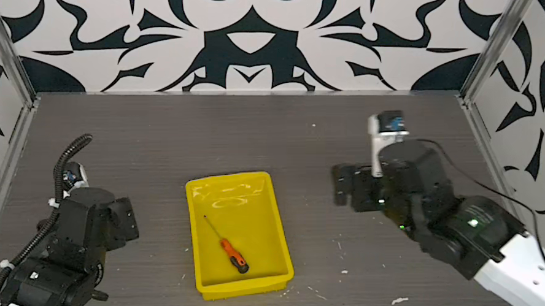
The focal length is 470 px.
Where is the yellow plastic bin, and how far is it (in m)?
(241, 246), 0.946 m
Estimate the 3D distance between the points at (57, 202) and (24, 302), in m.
0.12
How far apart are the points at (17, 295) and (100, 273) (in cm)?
10.8
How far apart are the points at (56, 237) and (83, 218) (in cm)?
4.9
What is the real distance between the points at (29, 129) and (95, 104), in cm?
17.9
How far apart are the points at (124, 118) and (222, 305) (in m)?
0.59
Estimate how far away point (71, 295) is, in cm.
52.4
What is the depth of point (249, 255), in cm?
93.1
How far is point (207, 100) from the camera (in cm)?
124.6
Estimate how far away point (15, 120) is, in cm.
125.1
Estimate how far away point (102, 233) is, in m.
0.59
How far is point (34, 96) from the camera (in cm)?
127.0
